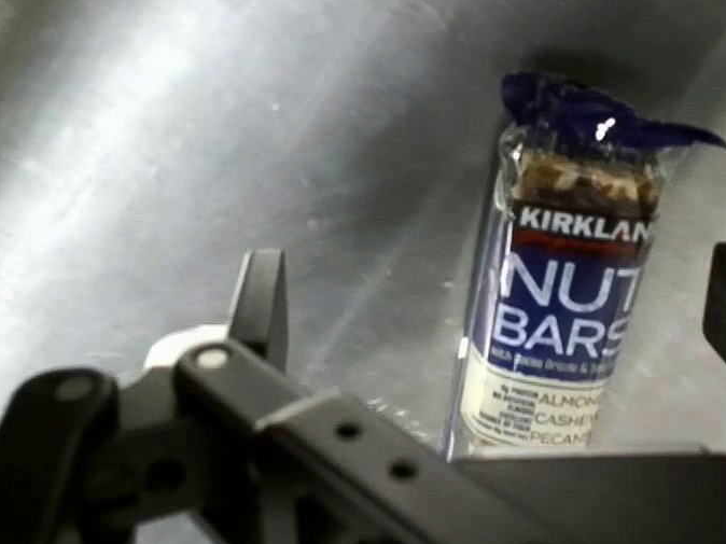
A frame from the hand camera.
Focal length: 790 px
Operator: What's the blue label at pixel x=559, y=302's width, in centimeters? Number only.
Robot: 3.1
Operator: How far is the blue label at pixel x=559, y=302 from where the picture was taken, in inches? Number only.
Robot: 6.8
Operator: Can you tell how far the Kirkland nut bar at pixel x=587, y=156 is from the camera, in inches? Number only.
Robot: 6.3
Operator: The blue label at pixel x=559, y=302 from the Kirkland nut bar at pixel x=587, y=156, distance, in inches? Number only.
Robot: 1.3
